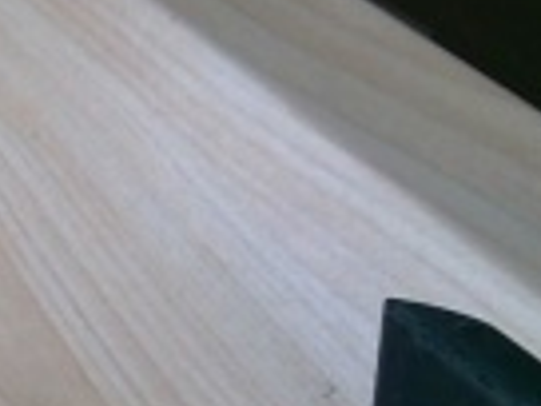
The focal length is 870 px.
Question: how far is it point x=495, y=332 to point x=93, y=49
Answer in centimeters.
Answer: 12.6 cm

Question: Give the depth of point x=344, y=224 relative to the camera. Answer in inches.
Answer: 6.6 in

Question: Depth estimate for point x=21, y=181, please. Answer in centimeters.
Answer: 17.1 cm

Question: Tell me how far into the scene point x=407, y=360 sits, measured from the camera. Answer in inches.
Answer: 3.8 in

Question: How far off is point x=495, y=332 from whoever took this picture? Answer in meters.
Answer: 0.095 m

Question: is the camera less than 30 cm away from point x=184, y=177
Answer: Yes

